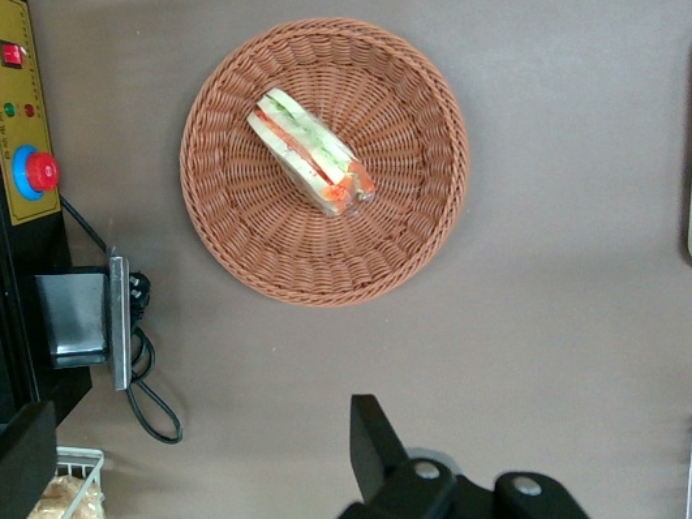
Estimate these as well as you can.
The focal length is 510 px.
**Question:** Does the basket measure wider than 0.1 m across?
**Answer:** yes

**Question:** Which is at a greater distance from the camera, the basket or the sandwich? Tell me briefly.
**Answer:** It would be the basket.

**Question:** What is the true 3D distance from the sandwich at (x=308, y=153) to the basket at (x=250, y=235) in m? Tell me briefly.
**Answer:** About 0.147 m, straight-line.

